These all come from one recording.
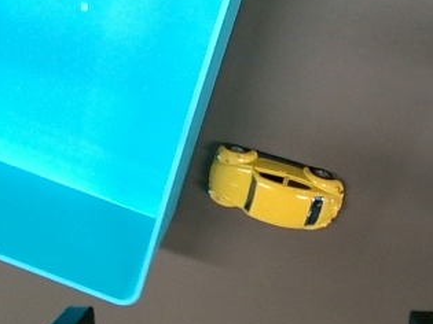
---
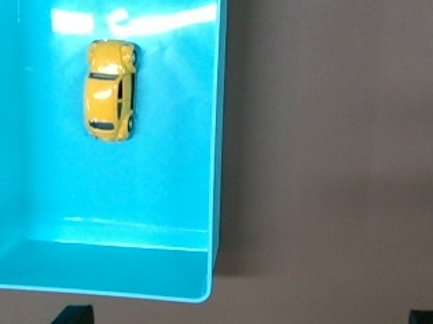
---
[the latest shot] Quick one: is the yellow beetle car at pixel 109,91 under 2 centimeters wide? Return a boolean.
false
